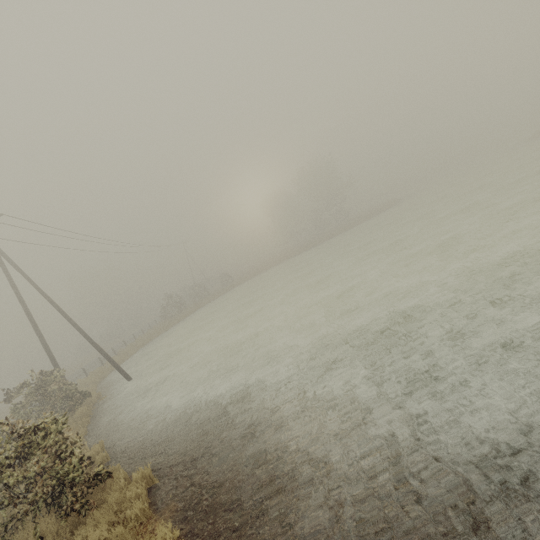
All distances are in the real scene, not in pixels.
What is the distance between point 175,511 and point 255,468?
5.27 ft

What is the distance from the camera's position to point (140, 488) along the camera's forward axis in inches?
210

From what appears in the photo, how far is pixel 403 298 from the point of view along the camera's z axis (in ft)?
31.1

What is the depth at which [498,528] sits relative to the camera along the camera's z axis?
9.01 ft

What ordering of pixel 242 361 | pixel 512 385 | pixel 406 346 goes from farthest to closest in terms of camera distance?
pixel 242 361
pixel 406 346
pixel 512 385

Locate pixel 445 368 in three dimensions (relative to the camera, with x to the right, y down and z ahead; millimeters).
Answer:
(3414, 1917, 5266)

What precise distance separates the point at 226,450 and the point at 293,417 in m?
1.61

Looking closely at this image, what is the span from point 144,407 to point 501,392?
11543mm

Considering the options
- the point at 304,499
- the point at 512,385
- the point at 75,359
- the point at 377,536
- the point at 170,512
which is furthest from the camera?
the point at 75,359

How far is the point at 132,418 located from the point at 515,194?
77.3ft

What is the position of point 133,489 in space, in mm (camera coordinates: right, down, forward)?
(-2740, 4420, 5430)

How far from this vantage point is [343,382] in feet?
20.7

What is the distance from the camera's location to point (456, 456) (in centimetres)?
361

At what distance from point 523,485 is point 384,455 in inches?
62.5

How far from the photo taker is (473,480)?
10.7 ft

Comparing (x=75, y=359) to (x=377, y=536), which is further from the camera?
(x=75, y=359)

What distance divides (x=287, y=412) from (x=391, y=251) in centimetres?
1392

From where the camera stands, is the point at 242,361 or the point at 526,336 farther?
the point at 242,361

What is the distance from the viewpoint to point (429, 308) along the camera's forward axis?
7.91m

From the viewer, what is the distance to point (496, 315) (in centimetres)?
613

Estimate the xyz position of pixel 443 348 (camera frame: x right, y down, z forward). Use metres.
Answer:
(3.78, 1.70, 5.88)

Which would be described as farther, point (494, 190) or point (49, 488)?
point (494, 190)

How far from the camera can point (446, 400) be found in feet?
14.8
